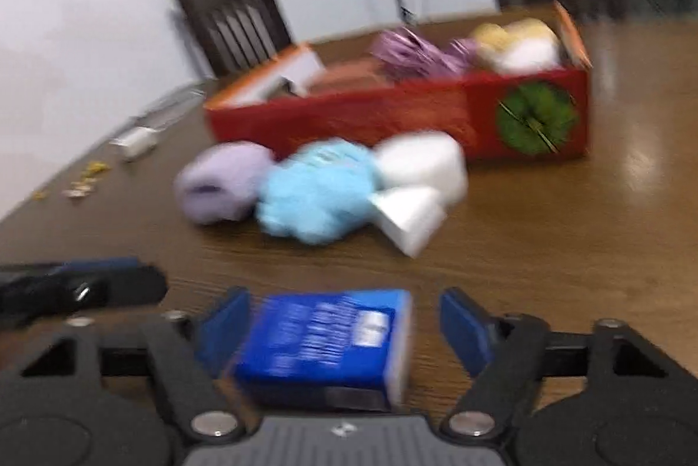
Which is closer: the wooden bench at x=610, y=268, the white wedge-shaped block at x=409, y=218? Looks like the wooden bench.
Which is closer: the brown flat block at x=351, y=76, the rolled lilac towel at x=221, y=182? Looks like the rolled lilac towel.
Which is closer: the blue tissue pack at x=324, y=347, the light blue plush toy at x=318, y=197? Looks like the blue tissue pack.
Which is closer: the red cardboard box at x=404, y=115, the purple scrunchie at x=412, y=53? Looks like the red cardboard box.
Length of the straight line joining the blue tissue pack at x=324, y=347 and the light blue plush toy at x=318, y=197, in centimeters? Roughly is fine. About 14 centimeters apart.
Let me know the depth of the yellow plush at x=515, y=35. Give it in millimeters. The depth is 400 millimeters.
